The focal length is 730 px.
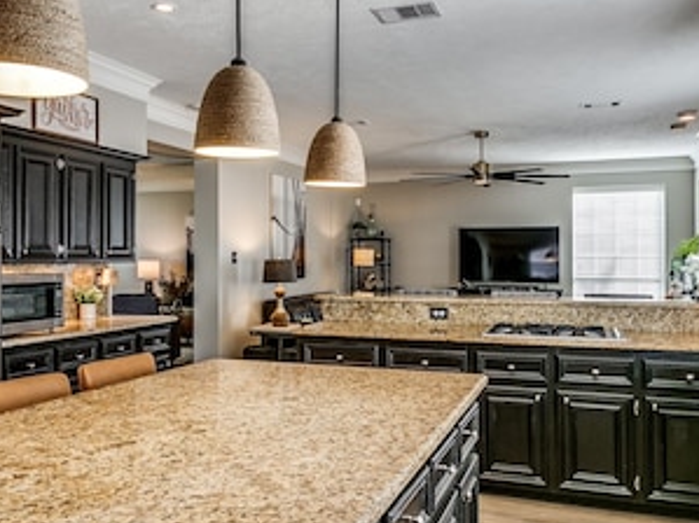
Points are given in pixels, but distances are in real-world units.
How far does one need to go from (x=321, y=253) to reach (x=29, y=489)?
9680 mm

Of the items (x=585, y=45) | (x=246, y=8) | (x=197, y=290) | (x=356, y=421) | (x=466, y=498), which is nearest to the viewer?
(x=356, y=421)

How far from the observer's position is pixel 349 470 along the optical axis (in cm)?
152

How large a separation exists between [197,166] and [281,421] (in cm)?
583

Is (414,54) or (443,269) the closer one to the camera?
(414,54)

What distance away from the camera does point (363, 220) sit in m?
12.2

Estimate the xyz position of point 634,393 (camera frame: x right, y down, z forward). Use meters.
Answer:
(1.52, 0.71, 4.06)

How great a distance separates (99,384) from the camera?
8.59 ft

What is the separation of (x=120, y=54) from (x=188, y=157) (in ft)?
8.55

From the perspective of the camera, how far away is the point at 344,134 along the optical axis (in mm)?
2770

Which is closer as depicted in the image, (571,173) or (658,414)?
(658,414)

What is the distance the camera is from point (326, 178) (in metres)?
2.75

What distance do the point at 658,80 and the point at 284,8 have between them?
131 inches

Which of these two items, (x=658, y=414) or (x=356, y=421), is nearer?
(x=356, y=421)

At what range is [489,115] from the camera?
7.17m

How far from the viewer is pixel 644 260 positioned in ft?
36.0

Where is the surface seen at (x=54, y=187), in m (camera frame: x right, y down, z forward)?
(-1.85, -0.46, 4.44)

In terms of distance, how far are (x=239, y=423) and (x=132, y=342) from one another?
3.18m

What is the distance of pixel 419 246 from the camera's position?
39.5ft

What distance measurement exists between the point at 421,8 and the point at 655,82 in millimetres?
2758

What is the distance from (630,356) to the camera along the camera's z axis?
4061 mm

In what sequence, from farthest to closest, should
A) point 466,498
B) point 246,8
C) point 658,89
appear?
point 658,89 > point 246,8 > point 466,498

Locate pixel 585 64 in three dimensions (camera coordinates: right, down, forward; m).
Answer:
(1.67, -1.42, 5.33)
